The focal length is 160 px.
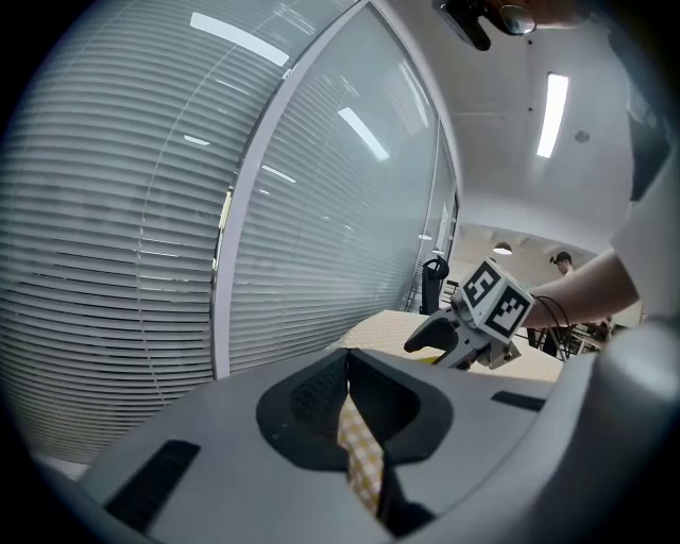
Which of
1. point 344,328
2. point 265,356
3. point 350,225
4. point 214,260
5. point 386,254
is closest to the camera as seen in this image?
point 214,260

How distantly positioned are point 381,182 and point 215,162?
0.559m

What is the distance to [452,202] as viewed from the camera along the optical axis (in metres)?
1.736

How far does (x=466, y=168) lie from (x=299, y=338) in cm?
383.8

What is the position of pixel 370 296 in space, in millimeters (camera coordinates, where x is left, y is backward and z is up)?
(-130, -731, -122)

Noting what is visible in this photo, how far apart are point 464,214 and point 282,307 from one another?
10.843 feet

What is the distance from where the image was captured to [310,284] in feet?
1.514

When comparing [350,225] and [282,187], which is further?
[350,225]

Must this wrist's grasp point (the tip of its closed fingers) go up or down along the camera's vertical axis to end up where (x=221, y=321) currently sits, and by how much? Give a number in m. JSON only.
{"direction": "down", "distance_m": 0.054}

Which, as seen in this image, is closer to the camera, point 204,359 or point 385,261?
point 204,359

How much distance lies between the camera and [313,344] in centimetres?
53.5

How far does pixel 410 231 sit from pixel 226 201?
2.944ft

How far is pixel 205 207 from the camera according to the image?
9.04 inches

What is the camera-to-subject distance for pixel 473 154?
2.021 meters

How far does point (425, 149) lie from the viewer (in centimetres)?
83.8

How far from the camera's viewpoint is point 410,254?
0.971 meters

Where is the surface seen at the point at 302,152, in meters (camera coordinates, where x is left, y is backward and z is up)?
(0.097, -0.333, 0.287)

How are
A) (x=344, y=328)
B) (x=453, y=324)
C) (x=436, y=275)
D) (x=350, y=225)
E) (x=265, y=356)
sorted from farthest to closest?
1. (x=436, y=275)
2. (x=344, y=328)
3. (x=350, y=225)
4. (x=265, y=356)
5. (x=453, y=324)

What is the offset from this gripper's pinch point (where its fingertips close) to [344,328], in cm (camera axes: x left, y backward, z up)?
(-0.3, -53.5, -18.9)

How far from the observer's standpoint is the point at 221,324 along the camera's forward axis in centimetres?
28.6

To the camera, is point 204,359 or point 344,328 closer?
point 204,359

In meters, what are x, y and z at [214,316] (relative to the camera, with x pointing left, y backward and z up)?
(0.264, -0.274, -0.094)

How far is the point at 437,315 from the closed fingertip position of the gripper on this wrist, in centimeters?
21.8

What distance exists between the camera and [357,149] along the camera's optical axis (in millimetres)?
451

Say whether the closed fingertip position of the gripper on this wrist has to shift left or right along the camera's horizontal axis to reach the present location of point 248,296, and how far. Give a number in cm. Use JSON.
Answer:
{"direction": "left", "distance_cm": 22.4}

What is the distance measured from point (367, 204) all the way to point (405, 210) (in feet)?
1.126

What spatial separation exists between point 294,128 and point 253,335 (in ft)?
1.703
